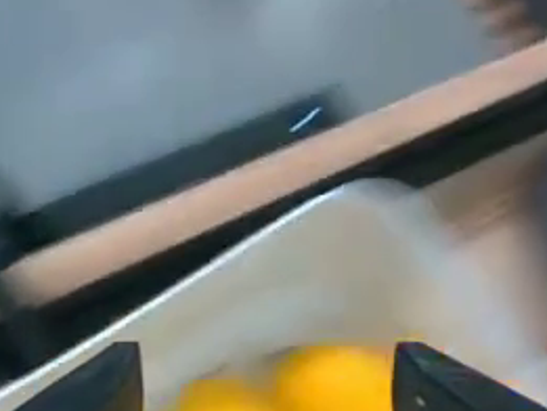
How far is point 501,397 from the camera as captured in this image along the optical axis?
0.275ft

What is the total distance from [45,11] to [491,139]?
1177mm

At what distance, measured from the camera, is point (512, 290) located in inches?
12.48

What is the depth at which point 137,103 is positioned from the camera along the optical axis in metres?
1.276

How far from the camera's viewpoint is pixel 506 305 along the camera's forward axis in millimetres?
314

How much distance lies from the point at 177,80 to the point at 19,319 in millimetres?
1109

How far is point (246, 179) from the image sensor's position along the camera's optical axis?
11.88 inches

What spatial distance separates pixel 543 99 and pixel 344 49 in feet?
3.590

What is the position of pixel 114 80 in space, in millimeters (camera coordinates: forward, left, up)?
(1285, 304, 234)

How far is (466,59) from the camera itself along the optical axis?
1.455 metres

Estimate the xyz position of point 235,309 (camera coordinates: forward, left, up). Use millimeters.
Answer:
(240, 14, -37)

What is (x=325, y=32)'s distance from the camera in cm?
141.2

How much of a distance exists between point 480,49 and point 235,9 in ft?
1.686

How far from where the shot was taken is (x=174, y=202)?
0.973 feet

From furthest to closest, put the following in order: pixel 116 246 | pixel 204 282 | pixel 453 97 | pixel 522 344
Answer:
pixel 453 97 > pixel 522 344 > pixel 116 246 > pixel 204 282

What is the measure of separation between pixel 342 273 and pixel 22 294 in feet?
0.396

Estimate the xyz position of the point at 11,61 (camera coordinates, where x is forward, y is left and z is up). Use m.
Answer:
(1.261, 0.495, 0.270)

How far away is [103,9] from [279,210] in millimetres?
1165

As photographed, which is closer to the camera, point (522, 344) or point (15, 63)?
point (522, 344)

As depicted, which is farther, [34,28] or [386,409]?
[34,28]

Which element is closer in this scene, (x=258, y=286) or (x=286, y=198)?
(x=258, y=286)

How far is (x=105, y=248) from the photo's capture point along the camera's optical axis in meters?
0.280

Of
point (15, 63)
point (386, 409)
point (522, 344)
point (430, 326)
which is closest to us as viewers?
point (386, 409)
